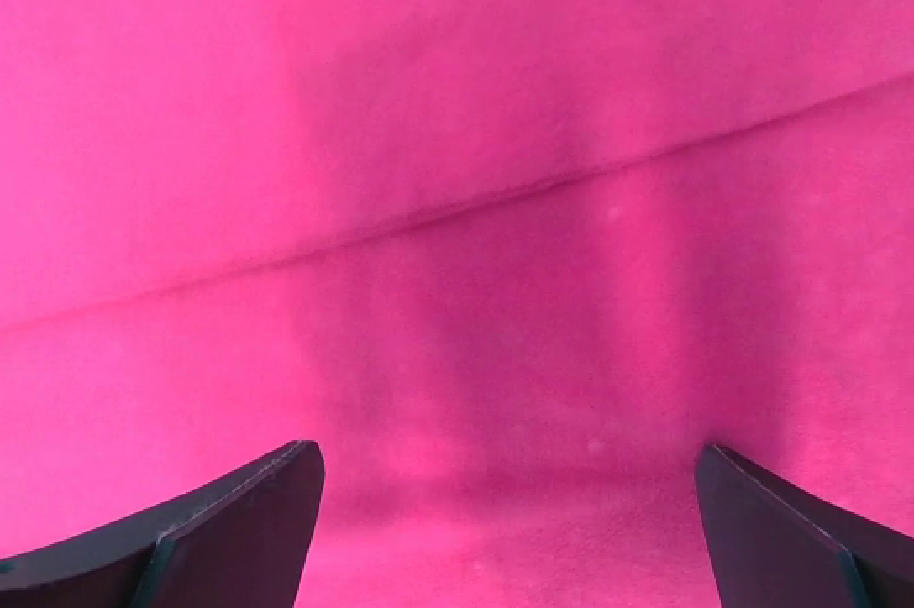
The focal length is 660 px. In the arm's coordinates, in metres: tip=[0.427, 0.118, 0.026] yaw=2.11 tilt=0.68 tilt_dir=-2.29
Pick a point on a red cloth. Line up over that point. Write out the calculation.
Red cloth: at (511, 242)
Where the gripper would land: (513, 452)
Gap right in the picture ≈ -0.001 m
Gap up in the picture ≈ 0.049 m
Picture right, in the arm's axes = (cos(yaw), sin(yaw)) = (cos(2.11), sin(2.11)) = (-0.513, 0.858)
Picture up, in the arm's axes = (-sin(yaw), cos(yaw)) = (-0.858, -0.513)
Move = gap right × picture right + gap up × picture up = -0.001 × (-0.513, 0.858) + 0.049 × (-0.858, -0.513) = (-0.042, -0.026) m
Target = tip + move = (0.427, 0.118) + (-0.042, -0.026) = (0.385, 0.092) m
Length of the move = √((-0.042)² + (-0.026)²) = 0.049 m
Already lined up (within 0.02 m)? 0.049 ≥ 0.02, so no
